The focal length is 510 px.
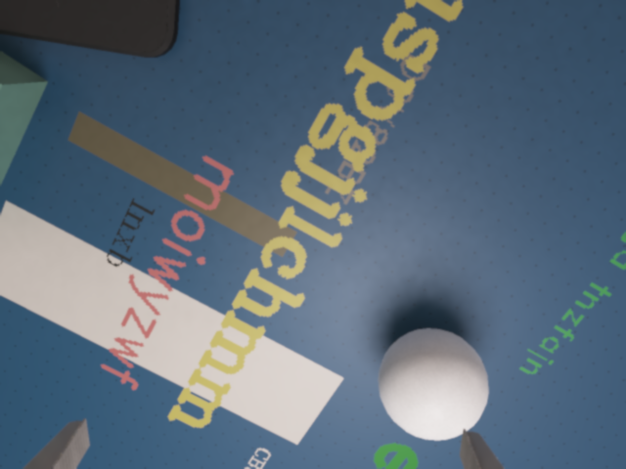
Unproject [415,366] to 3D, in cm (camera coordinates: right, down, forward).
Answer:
(3.8, 4.9, 19.0)

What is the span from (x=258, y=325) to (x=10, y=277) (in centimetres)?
11.2

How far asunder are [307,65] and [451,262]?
9.7 centimetres

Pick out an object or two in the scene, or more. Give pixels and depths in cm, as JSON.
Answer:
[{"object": "ball", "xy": [433, 384], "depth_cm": 18.5}]

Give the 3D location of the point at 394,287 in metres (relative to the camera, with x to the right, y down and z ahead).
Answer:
(0.034, 0.022, 0.216)

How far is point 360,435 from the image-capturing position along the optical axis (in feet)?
0.794

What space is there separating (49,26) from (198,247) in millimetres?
98

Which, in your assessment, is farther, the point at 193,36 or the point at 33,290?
the point at 33,290

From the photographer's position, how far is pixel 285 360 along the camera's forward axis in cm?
23.1

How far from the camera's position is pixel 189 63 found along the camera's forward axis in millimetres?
193

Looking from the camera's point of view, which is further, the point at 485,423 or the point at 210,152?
the point at 485,423

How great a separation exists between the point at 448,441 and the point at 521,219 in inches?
4.36

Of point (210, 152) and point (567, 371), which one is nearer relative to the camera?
point (210, 152)

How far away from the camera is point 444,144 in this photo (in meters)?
0.196

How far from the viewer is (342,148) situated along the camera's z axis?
19.9 cm

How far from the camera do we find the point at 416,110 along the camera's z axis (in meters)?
0.193

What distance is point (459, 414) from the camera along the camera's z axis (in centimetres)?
18.5

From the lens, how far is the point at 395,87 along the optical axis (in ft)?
0.625
